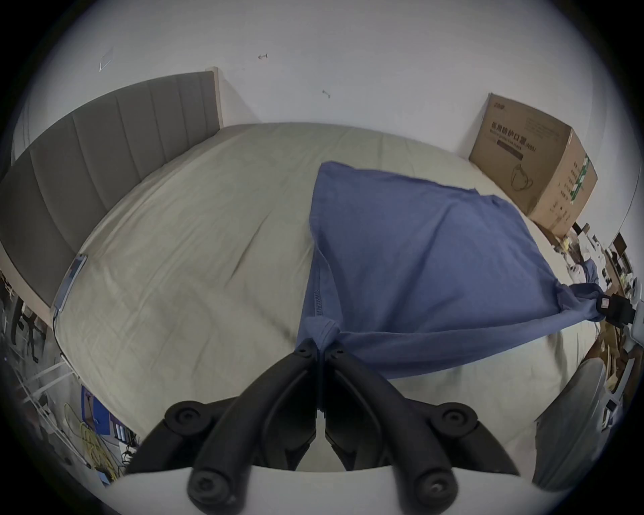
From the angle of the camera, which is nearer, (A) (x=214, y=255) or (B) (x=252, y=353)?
(B) (x=252, y=353)

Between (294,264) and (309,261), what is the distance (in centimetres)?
1.8

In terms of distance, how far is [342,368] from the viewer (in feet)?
0.242

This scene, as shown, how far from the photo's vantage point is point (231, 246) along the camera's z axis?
0.799ft

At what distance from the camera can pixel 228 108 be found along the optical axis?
2.500ft

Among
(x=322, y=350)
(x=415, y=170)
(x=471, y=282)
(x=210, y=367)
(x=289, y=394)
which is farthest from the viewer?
(x=415, y=170)

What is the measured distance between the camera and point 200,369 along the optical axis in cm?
13.8

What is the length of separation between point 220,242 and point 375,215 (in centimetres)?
23.3

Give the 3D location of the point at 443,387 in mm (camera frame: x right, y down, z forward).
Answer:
(122, 130, 137)

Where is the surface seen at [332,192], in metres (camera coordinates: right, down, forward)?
(0.018, -0.115, 0.321)

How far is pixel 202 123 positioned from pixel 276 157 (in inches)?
23.92

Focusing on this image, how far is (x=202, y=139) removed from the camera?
670 mm

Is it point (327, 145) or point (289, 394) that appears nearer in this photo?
point (289, 394)

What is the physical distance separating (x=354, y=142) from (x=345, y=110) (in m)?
0.399

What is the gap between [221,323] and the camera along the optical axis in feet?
0.567

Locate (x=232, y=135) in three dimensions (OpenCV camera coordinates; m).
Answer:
(-0.390, -0.533, 0.656)

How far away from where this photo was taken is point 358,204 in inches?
11.77

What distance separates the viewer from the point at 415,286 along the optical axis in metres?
0.201

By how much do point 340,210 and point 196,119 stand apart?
864 mm

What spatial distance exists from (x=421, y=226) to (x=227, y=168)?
45.5cm

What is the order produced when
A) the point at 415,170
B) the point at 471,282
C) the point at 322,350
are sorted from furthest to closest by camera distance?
the point at 415,170
the point at 471,282
the point at 322,350

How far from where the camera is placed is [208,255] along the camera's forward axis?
9.03 inches

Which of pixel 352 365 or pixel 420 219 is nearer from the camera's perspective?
pixel 352 365
